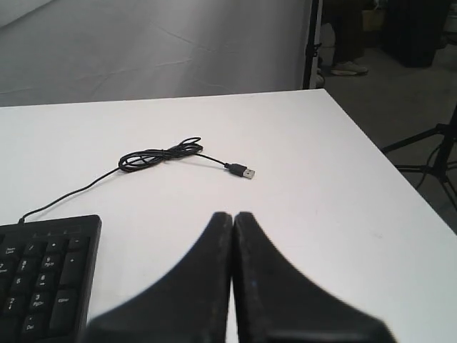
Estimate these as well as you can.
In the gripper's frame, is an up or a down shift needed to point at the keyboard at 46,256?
down
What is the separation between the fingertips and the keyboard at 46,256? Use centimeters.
25.9 cm
